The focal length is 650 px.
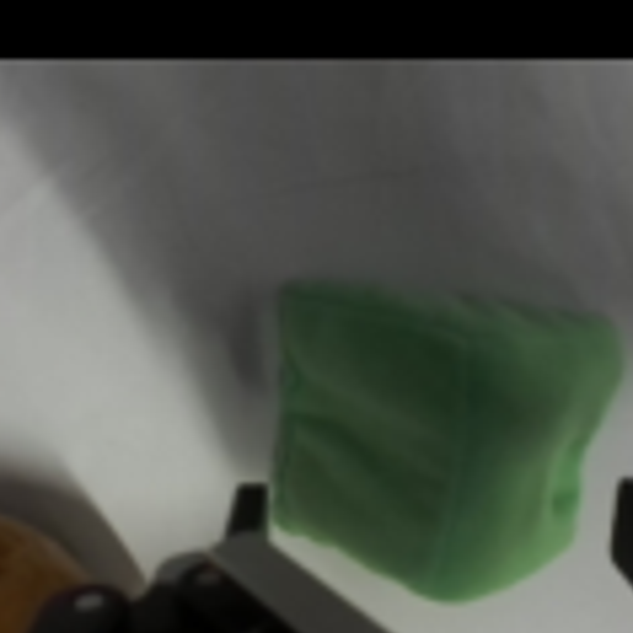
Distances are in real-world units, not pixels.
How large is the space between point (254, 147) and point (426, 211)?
0.048 m

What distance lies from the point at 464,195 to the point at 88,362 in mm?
116

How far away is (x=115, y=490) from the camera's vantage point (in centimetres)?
19.9

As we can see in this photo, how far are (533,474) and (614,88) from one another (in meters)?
0.099

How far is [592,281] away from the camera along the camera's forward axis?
0.183 m

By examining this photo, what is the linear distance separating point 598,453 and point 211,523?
12.2 centimetres

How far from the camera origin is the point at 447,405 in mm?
147

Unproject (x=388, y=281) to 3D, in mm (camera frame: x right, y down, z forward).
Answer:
(20, -9, 184)

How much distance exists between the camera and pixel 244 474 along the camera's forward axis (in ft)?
0.644

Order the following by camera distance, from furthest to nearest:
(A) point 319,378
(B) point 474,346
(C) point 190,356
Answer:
1. (C) point 190,356
2. (A) point 319,378
3. (B) point 474,346

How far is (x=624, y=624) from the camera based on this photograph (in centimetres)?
20.6

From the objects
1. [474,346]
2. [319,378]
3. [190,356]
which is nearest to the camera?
[474,346]

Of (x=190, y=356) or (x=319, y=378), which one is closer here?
(x=319, y=378)

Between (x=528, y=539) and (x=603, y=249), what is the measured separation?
0.267 ft

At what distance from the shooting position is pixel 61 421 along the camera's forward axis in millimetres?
194

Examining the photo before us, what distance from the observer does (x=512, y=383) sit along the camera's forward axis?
0.144 m

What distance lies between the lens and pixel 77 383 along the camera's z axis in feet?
0.626

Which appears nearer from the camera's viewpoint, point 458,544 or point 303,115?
point 458,544

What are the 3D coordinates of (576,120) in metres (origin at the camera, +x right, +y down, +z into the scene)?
(0.066, -0.049, 0.174)

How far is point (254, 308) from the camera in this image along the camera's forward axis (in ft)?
0.609

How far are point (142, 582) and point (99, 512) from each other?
28 millimetres

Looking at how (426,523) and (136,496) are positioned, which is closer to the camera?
(426,523)

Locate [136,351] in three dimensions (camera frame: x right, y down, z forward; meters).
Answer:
(-0.052, 0.010, 0.189)
